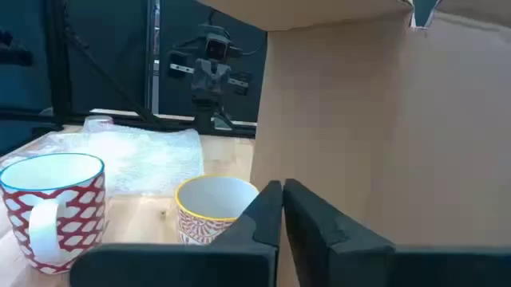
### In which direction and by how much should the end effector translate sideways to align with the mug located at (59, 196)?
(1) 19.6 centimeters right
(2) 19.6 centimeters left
(2) 19.6 centimeters left

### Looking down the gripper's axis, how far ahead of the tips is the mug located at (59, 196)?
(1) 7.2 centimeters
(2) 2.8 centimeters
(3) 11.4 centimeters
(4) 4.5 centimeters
(3) 11.4 centimeters

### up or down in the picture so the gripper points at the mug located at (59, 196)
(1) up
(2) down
(2) down

